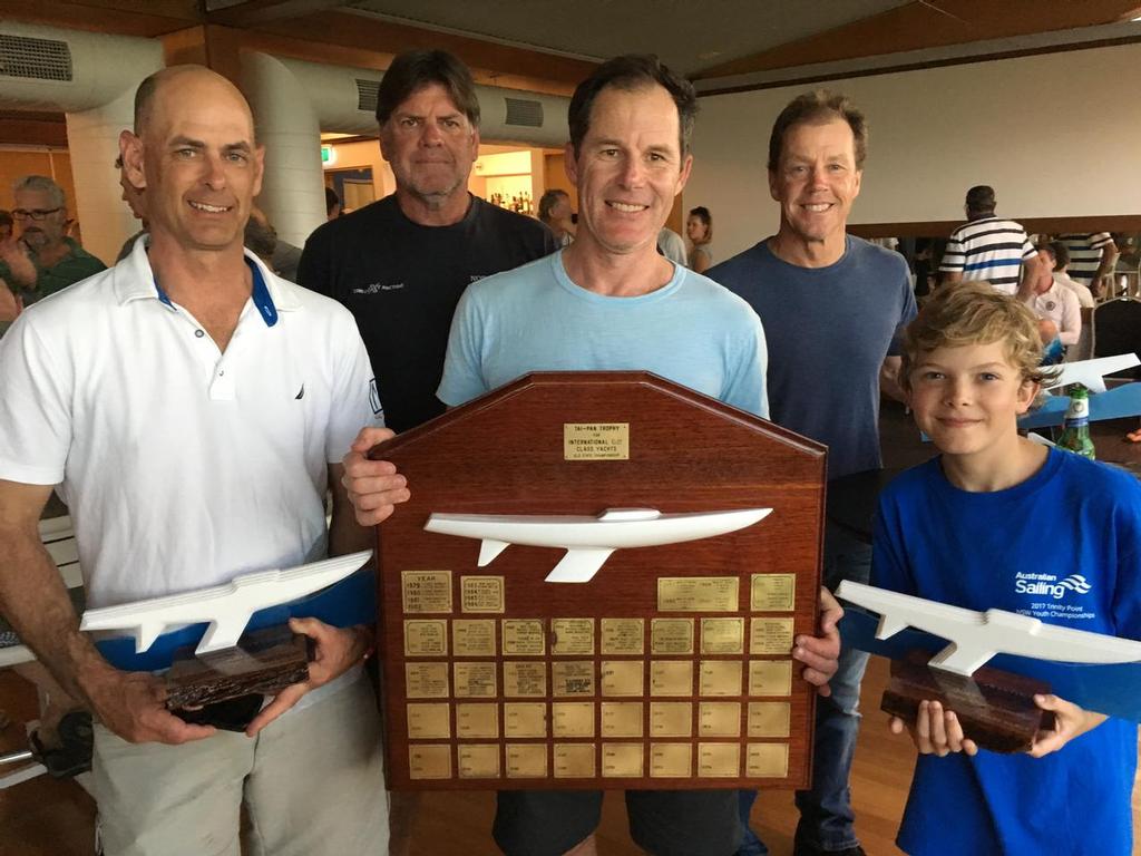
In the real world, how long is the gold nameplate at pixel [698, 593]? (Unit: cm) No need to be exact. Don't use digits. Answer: ten centimetres
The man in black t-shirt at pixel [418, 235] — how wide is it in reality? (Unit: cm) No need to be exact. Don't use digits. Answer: forty centimetres
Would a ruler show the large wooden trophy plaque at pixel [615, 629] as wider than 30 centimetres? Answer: yes
